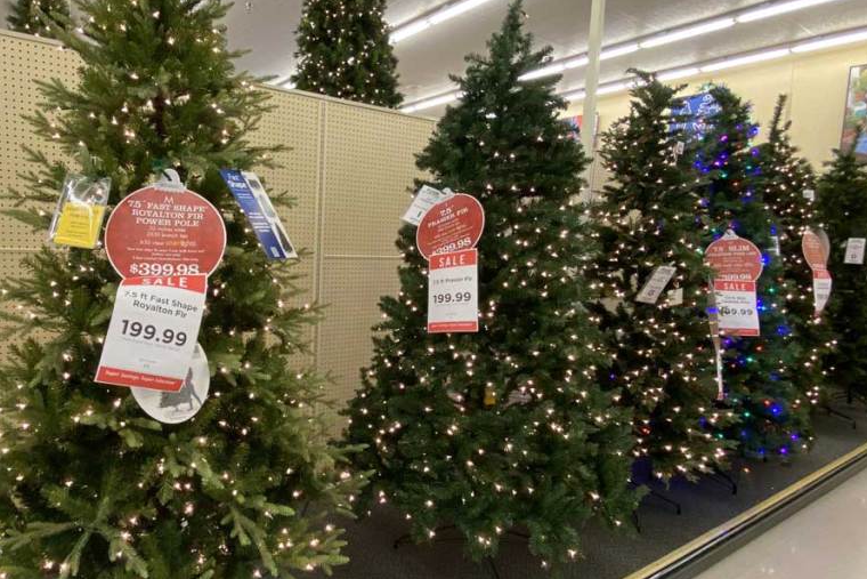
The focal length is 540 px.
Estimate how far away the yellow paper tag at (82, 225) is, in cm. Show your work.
Edges: (54, 218), (102, 226)
Actual size: about 12.4 cm
Size in pixels = sqrt((102 - 54)^2 + (226 - 218)^2) = 49 px
Depth = focal length * actual size / size in pixels = 540 * 12.4 / 49 = 136.7 cm
